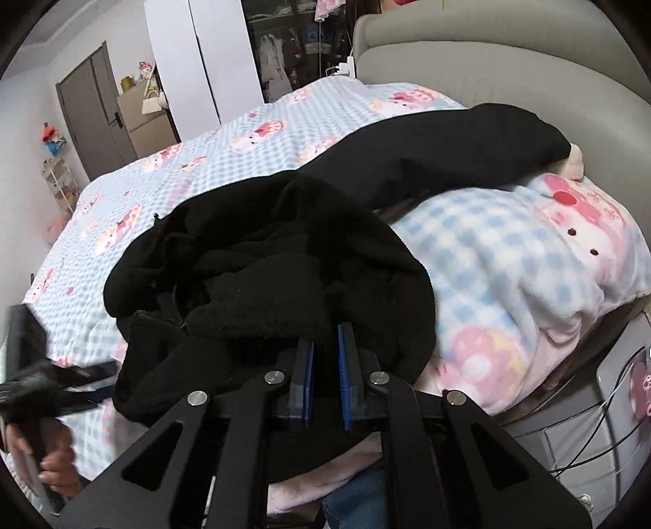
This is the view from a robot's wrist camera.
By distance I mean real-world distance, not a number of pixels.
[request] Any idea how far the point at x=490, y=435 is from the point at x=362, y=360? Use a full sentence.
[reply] The point at x=490, y=435 and the point at x=362, y=360 are 0.054 meters apart.
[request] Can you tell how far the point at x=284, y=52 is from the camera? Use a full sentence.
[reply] The image puts the point at x=284, y=52 at a depth of 1.363 meters.
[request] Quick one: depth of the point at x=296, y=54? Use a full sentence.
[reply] The point at x=296, y=54 appears at a camera distance of 1.386 meters.
